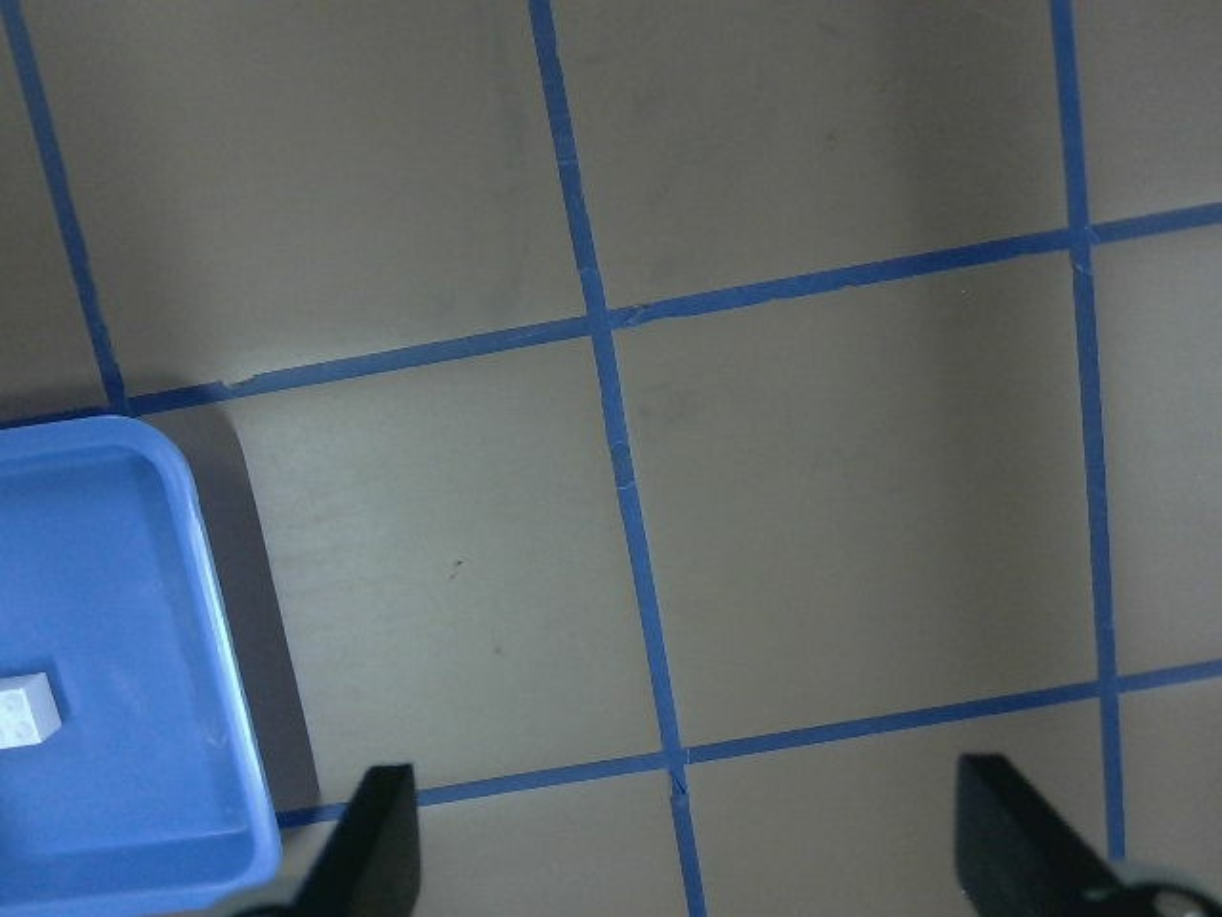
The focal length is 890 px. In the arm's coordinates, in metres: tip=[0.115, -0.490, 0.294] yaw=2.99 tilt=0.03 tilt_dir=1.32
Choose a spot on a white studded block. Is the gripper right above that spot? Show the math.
White studded block: at (27, 705)
Where the gripper would land: (641, 490)
Offset right in the picture ≈ -0.321 m
Offset up in the picture ≈ -0.104 m
Picture right, in the arm's axes = (cos(yaw), sin(yaw)) = (cos(2.99), sin(2.99)) = (-0.989, 0.151)
Picture up, in the arm's axes = (-sin(yaw), cos(yaw)) = (-0.151, -0.989)
Move = offset right × picture right + offset up × picture up = -0.321 × (-0.989, 0.151) + (-0.104) × (-0.151, -0.989) = (0.333, 0.054) m
Target = tip + move = (0.115, -0.490) + (0.333, 0.054) = (0.448, -0.436) m
Length of the move = √(0.333² + 0.054²) = 0.337 m
Lined up (within 0.02 m)? 0.337 ≥ 0.02, so no
